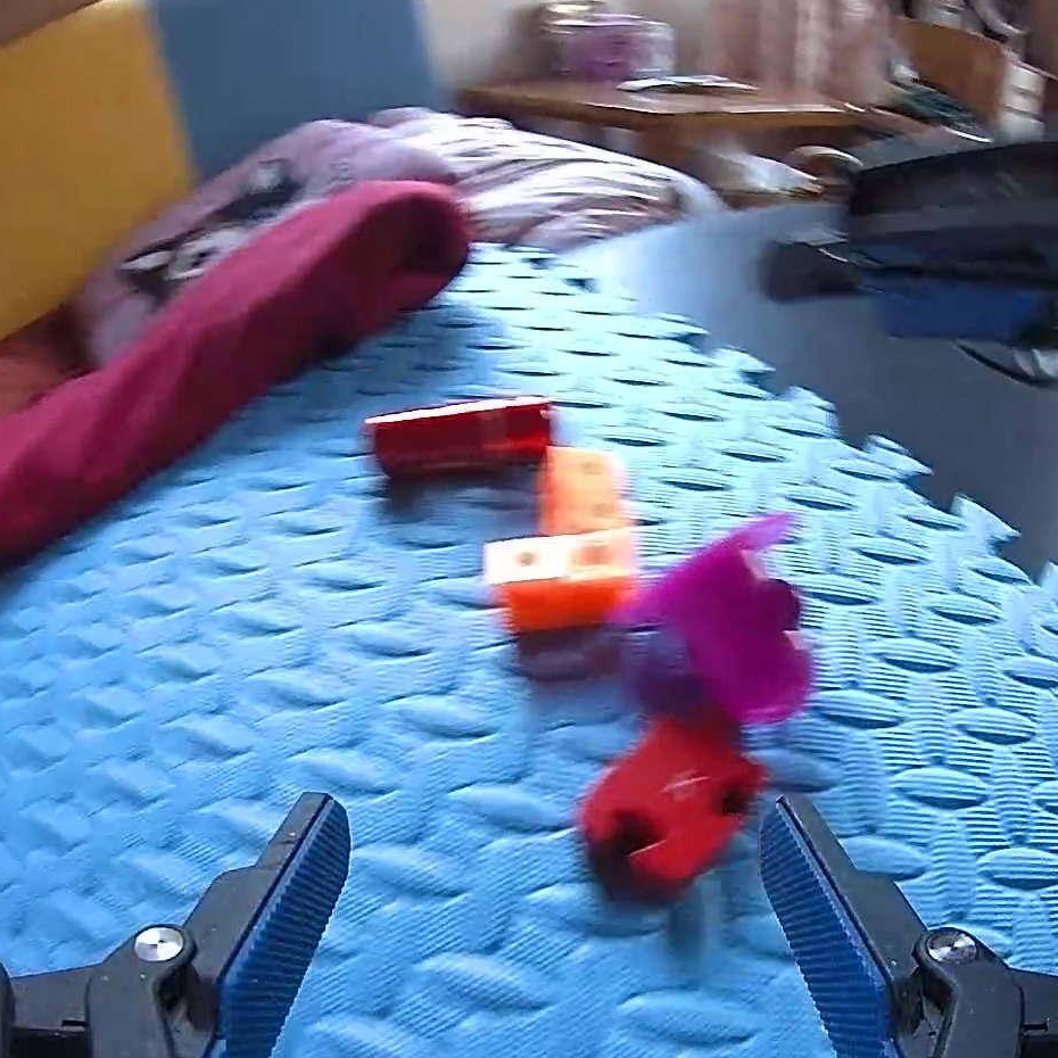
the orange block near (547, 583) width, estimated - 2.7 cm
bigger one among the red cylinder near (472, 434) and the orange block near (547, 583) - the red cylinder
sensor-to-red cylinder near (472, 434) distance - 24.3 cm
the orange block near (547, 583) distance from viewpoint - 19.6 cm
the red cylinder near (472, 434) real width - 2.5 cm
